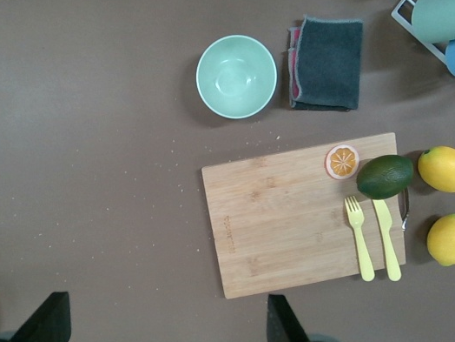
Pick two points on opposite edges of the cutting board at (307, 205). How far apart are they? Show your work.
Real span ≈ 23.6 cm
Opposite edges: (297, 150), (321, 281)
Span in the image = sqrt((321 - 297)^2 + (281 - 150)^2) = 133 px
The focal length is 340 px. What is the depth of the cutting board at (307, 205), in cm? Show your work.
Depth = focal length * real span / span in the image = 340 * 23.6 / 133 = 60.3 cm
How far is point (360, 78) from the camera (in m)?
0.552
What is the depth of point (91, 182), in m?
0.569
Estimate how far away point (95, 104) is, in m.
0.549
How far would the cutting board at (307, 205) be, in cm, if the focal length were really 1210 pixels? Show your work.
Depth = focal length * real span / span in the image = 1210 * 23.6 / 133 = 214.7 cm
